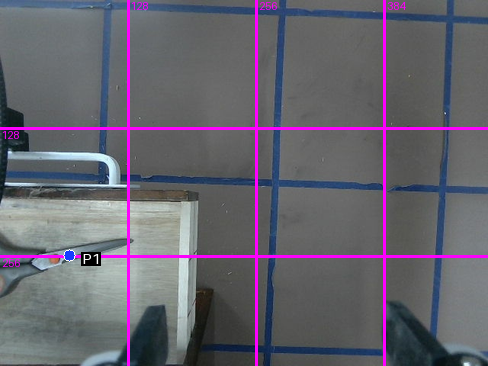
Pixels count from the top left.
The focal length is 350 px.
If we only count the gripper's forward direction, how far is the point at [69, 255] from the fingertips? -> 0.204 metres
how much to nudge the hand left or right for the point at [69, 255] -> 0.198 metres to the left
